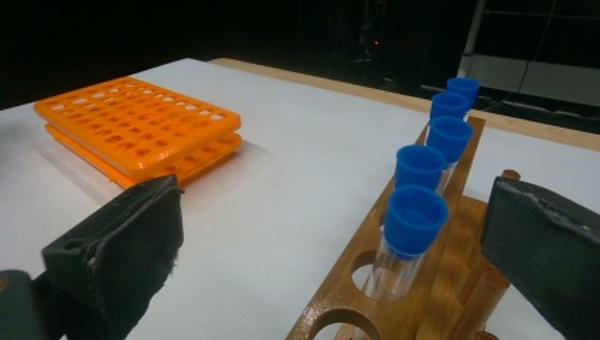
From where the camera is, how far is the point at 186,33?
1.358m

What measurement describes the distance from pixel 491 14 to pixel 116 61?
1.671m

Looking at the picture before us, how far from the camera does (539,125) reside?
431 mm

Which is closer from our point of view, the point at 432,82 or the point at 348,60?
the point at 348,60

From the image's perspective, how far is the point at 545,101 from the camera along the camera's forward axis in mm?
1748

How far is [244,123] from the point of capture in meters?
0.416

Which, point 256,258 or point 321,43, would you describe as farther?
point 321,43

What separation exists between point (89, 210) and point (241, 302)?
0.589 ft

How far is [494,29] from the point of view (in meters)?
1.500

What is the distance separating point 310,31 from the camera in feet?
5.028

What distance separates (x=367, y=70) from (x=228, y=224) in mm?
1866

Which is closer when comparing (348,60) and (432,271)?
(432,271)

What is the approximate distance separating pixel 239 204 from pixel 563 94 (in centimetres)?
171.2

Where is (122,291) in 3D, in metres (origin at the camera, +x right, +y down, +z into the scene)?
(-0.036, 0.024, 0.061)

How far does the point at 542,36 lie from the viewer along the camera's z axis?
1448mm

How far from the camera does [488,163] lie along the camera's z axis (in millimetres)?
321

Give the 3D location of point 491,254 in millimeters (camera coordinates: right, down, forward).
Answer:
(50, 22, 79)
